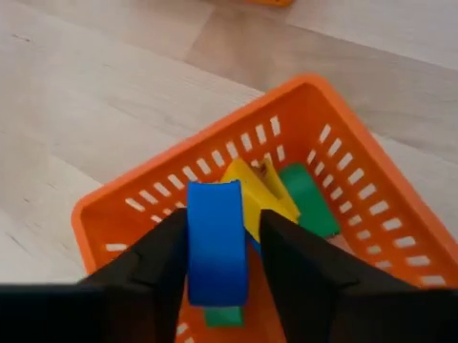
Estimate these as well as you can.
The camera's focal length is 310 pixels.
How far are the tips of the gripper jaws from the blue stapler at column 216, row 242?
2.3 centimetres

